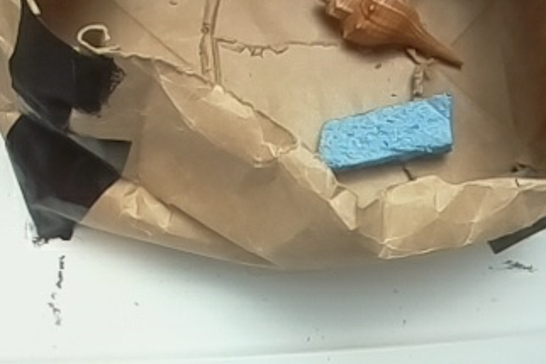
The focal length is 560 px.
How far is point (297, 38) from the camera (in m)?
0.30
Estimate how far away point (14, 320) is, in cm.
27.8
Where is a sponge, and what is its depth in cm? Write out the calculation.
Pixel: (389, 129)
Edges: (380, 109), (393, 163)
Apparent span = √((393 − 380)² + (163 − 109)²) = 56 px
Real span ≈ 2.8 cm
Distance from the camera = focal length × real span / apparent span = 560 × 2.8 / 56 = 28.0 cm
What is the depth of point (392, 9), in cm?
27.8
